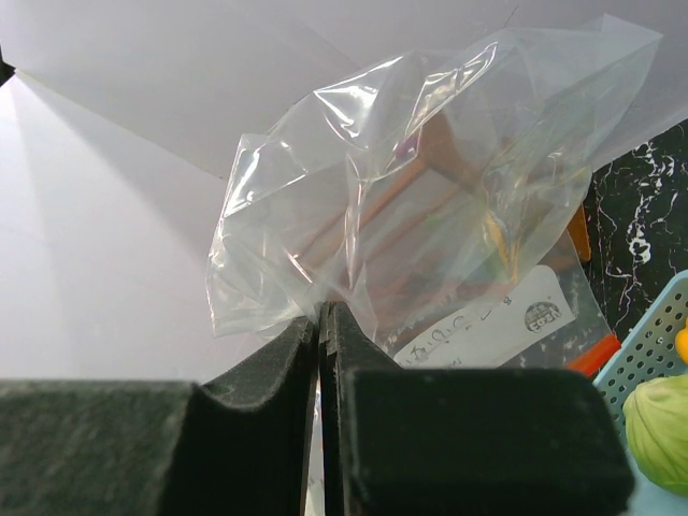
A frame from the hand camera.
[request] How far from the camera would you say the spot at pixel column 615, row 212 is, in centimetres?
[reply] 59.7 centimetres
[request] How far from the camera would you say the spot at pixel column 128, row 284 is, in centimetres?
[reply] 77.3 centimetres
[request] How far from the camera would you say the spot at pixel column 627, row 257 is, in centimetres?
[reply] 54.7 centimetres
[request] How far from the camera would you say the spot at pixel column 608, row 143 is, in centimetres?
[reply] 63.9 centimetres
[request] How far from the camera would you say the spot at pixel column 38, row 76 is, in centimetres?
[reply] 82.6 centimetres
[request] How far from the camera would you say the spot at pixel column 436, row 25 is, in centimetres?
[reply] 58.0 centimetres
